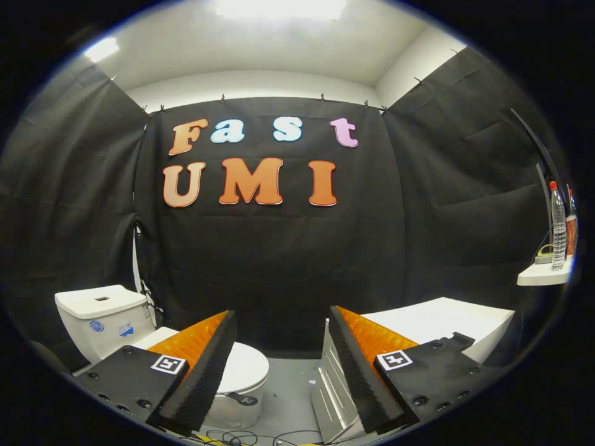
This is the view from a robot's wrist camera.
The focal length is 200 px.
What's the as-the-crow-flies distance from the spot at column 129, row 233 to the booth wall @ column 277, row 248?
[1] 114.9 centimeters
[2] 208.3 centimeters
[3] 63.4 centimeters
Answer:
1
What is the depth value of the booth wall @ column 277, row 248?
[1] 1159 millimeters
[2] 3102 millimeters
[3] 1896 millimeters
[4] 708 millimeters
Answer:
1
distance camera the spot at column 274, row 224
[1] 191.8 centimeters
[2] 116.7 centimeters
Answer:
2
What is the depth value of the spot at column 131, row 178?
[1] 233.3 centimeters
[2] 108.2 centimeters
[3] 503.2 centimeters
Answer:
2
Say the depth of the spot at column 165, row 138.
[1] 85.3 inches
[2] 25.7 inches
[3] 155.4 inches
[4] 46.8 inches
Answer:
4
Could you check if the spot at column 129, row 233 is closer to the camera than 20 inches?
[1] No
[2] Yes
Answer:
1
